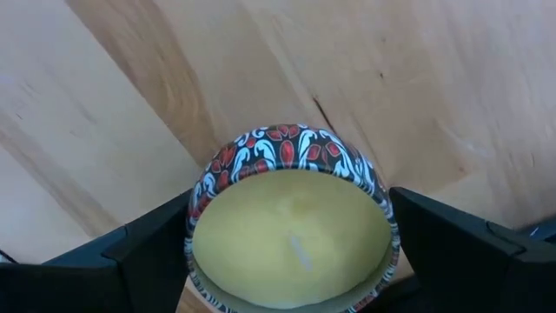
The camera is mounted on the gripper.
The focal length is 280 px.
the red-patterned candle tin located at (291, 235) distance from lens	4 inches
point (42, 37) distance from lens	3 inches
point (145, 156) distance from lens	4 inches
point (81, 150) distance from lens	4 inches
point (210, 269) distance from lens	4 inches
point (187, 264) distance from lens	4 inches
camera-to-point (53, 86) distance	4 inches
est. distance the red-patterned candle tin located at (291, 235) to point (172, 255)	2 inches
